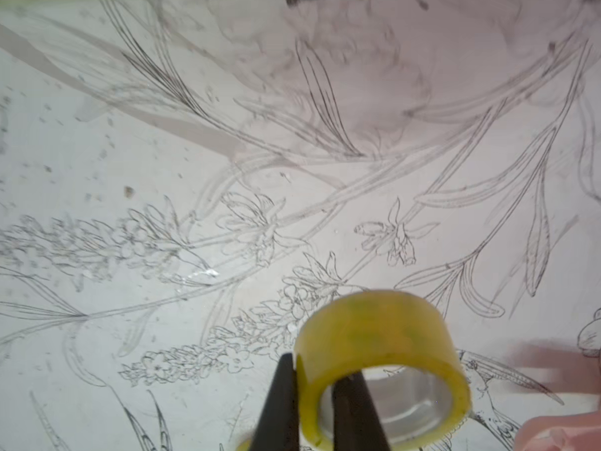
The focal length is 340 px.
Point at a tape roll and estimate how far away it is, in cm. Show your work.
Pixel: (376, 329)
Endpoints: (297, 378), (460, 365)
Size in the image = √((460 - 297)² + (378 - 365)²) = 164 px
Real size ≈ 4.1 cm
Depth = focal length × real size / size in the image = 340 × 4.1 / 164 = 8.5 cm
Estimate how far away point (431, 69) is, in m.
0.17
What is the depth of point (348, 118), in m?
0.17
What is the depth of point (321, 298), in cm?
20.3
